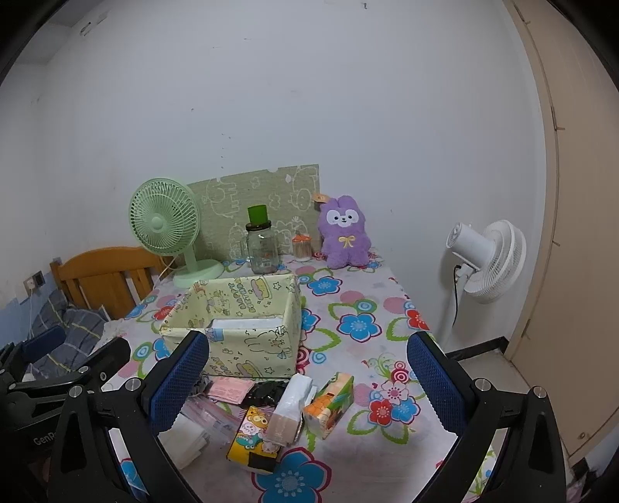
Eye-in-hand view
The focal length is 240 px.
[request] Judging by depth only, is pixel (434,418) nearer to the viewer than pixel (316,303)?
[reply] yep
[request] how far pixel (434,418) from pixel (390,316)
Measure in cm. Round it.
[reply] 23
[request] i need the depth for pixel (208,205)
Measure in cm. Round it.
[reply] 73
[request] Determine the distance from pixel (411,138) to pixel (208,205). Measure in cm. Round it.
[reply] 71
